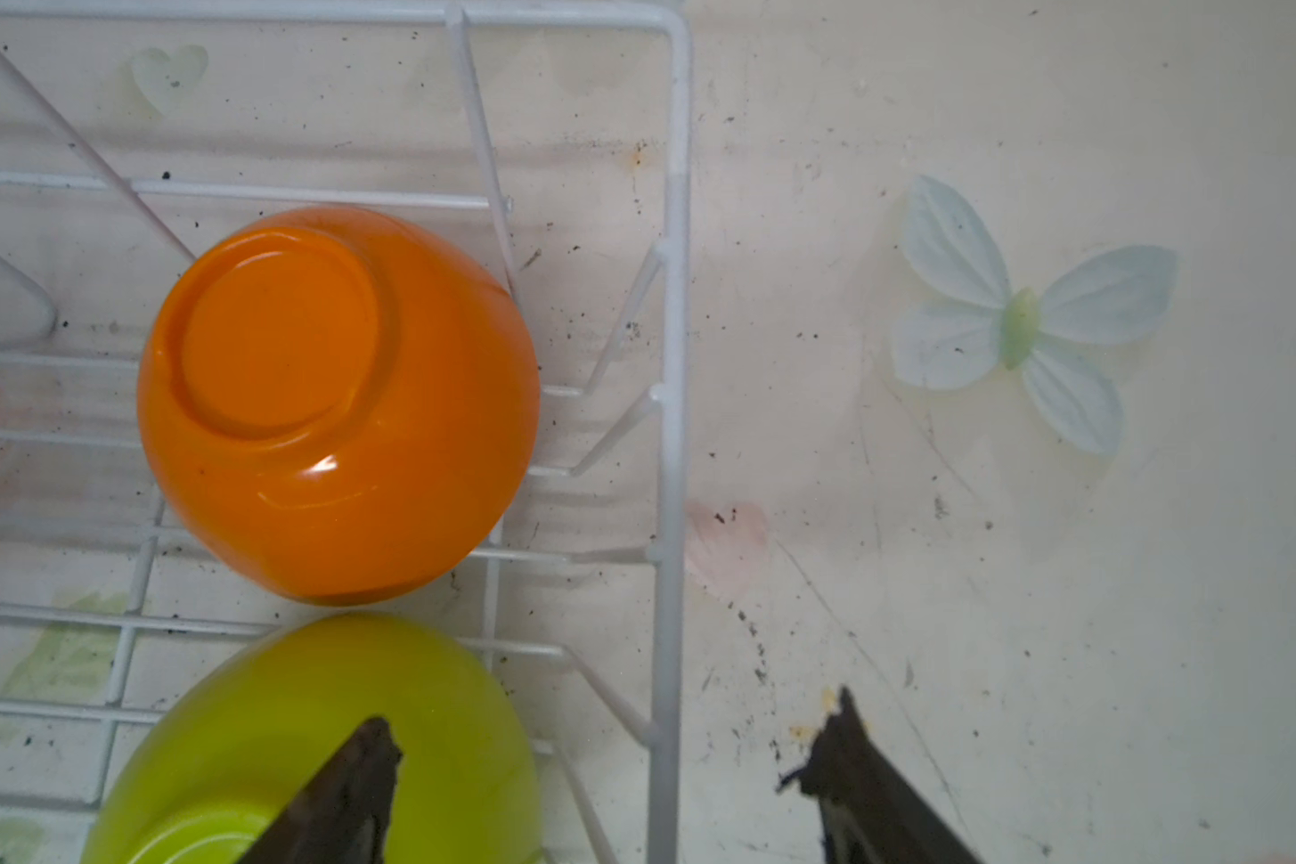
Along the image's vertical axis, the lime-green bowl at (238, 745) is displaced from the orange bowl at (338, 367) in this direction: down.
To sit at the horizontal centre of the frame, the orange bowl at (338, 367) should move right.
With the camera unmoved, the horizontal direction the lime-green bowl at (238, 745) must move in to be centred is right.
